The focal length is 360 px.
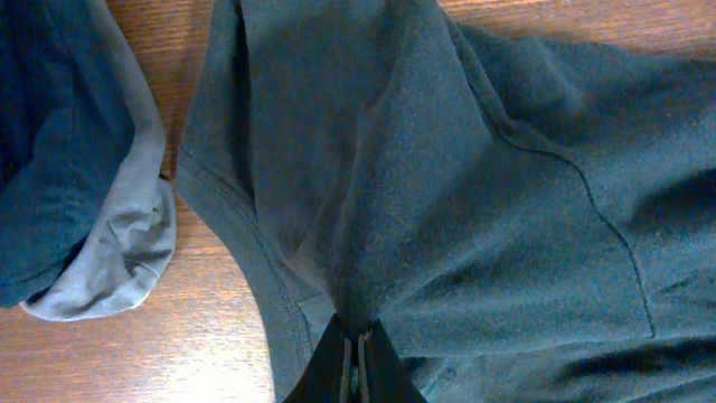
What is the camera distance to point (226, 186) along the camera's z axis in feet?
0.563

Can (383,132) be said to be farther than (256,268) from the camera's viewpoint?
No

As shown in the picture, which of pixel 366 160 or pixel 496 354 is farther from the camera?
pixel 496 354

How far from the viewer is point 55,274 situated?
14.2 cm

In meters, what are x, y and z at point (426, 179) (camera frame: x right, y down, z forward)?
(0.028, -0.009, 0.151)

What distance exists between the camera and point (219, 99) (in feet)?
0.546

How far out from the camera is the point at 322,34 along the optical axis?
155 mm

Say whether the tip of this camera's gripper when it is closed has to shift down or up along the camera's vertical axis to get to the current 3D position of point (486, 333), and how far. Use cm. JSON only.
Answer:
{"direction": "down", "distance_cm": 2.7}

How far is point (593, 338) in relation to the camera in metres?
0.174

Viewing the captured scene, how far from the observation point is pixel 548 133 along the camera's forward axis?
0.162 meters

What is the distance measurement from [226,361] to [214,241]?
6.8cm

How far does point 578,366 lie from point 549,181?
0.102m

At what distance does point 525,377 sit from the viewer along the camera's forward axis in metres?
0.188

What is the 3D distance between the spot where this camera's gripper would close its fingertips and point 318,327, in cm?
9.0

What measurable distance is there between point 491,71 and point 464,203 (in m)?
0.060

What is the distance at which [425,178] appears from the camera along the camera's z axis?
0.151 m

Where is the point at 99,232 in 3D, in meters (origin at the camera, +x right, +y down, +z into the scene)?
(-0.107, 0.012, 0.149)

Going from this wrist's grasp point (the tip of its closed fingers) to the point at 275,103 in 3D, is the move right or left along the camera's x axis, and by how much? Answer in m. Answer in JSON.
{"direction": "left", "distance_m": 0.036}

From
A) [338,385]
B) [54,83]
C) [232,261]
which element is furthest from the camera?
[232,261]

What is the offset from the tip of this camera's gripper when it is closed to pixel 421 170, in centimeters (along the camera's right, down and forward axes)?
(2.7, -4.7, 5.5)

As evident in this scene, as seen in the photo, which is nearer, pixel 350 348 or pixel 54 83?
pixel 350 348

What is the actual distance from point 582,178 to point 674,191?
4.6 centimetres

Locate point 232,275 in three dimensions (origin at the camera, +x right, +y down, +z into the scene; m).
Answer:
(-0.067, 0.039, 0.192)

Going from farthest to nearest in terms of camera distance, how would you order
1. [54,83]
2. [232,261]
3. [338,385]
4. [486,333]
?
[232,261]
[486,333]
[54,83]
[338,385]

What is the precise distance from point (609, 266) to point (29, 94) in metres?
0.250

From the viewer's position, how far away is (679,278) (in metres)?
0.171

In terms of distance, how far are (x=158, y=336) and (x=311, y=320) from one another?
92 mm
